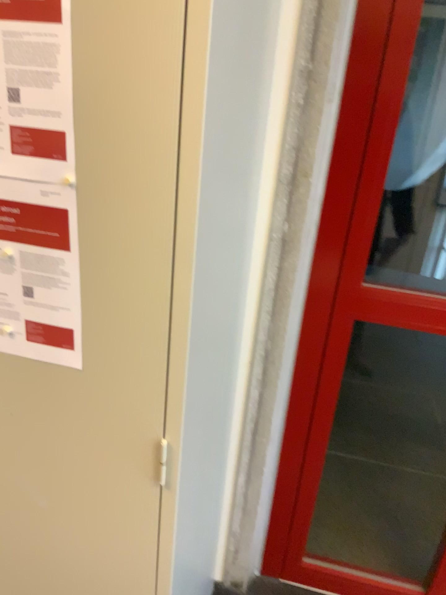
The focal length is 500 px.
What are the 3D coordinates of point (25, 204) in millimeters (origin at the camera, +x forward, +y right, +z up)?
(729, -288, 126)

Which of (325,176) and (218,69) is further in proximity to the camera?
(325,176)

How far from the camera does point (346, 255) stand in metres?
1.23

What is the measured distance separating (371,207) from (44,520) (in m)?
0.98

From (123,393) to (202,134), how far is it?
16.7 inches

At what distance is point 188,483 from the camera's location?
3.10 feet

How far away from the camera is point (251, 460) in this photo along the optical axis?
1445 millimetres

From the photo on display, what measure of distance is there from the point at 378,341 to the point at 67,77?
10.4 ft

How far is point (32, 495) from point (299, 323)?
2.42 feet

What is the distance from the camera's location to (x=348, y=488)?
7.07ft

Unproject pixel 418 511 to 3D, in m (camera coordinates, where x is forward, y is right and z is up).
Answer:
(2.06, 0.81, -0.91)

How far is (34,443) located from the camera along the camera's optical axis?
0.91 m

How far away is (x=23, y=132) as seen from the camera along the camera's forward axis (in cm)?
69

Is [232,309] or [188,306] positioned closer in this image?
[188,306]

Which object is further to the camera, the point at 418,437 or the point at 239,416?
the point at 418,437

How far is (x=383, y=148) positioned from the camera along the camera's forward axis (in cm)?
112

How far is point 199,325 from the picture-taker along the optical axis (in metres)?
0.80

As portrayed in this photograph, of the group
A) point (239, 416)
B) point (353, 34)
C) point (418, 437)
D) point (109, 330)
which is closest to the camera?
point (109, 330)

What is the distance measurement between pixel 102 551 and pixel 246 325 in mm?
592

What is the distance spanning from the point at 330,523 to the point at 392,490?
0.37 m

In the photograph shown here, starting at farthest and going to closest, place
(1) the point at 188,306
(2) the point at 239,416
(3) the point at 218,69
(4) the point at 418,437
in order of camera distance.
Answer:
(4) the point at 418,437, (2) the point at 239,416, (1) the point at 188,306, (3) the point at 218,69

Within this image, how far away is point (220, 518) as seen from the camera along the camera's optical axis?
1.52 m

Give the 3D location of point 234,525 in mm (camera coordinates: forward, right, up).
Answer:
(1555, 39, -731)
